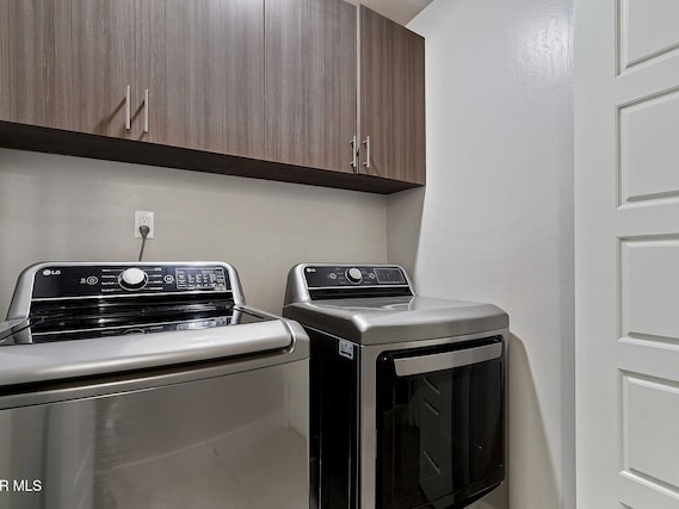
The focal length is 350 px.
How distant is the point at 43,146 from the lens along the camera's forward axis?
1.19 m

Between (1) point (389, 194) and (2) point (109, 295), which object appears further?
(1) point (389, 194)

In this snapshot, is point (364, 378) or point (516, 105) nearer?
point (364, 378)

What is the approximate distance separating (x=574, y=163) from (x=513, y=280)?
47 cm

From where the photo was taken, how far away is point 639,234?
0.96 metres

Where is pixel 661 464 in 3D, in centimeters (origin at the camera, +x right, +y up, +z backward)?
(83, -54, -91)

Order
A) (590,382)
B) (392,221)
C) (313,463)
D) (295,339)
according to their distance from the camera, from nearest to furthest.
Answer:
1. (295,339)
2. (590,382)
3. (313,463)
4. (392,221)

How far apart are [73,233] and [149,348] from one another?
0.87 metres

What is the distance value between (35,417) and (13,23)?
1.05m

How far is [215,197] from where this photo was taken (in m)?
1.55

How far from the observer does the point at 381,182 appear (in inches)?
67.9

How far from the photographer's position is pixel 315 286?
1.51 meters

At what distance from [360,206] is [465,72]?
0.80 meters

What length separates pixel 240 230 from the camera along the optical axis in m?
1.60

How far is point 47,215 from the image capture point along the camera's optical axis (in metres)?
1.25

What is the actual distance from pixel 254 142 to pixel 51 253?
0.82 meters

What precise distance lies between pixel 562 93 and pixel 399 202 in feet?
2.91

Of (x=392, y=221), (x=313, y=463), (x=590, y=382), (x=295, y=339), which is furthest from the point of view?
(x=392, y=221)

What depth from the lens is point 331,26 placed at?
1.49 m

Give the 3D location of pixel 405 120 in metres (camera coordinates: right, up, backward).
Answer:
(0.32, 0.64, -1.70)

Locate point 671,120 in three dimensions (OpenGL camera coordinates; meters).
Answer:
(0.85, 0.34, -0.90)

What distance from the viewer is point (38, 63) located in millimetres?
997

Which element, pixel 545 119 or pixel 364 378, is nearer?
pixel 364 378
